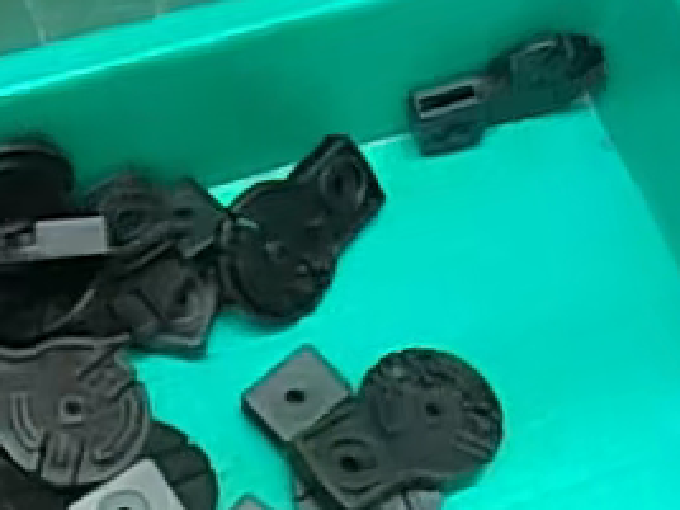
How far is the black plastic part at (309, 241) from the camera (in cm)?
45.9
